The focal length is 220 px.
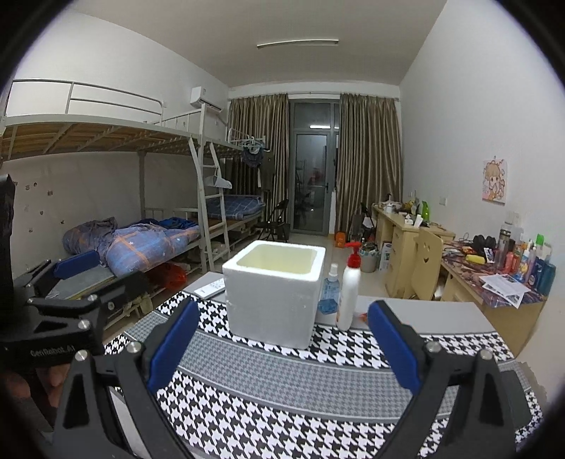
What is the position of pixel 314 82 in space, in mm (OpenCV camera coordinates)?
(596, -2953, 3238)

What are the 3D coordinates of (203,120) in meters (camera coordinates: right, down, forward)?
(-0.779, -1.180, 1.794)

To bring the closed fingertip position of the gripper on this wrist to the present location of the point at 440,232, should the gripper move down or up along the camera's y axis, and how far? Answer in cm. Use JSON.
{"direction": "up", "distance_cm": 10.6}

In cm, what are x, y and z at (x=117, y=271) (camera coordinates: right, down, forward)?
(-104.1, 19.7, 105.6)

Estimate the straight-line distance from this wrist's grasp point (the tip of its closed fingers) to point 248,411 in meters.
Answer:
0.246

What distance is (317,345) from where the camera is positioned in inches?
15.52

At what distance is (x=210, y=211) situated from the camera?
3243mm

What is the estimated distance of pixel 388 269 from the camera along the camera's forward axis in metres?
2.085

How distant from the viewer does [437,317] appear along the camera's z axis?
0.445 metres

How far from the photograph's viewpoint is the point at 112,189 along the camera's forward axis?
1776mm

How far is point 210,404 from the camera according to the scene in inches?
9.52

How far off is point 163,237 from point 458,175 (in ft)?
8.350

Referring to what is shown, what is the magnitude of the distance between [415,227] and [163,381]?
2003mm

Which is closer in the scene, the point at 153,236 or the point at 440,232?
the point at 153,236

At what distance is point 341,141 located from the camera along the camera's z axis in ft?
11.212

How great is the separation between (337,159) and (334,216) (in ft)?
3.431

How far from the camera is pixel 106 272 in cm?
110.0

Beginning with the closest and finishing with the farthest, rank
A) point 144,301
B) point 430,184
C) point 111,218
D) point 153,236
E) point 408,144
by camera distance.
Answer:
point 153,236, point 144,301, point 111,218, point 430,184, point 408,144

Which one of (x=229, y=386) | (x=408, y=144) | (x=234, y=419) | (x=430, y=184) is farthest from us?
(x=408, y=144)

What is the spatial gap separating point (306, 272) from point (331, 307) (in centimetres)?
10.7

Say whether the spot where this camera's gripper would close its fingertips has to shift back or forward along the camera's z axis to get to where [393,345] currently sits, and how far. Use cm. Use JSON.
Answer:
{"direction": "back", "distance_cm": 4.9}

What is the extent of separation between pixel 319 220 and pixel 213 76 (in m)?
3.509

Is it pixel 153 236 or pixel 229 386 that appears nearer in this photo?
pixel 229 386

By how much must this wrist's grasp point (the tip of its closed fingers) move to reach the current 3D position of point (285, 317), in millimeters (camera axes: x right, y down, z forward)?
(4, 101, 236)

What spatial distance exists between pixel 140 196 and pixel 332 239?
10.356 ft

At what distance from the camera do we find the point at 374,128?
125.82 inches

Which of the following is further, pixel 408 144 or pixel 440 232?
pixel 408 144
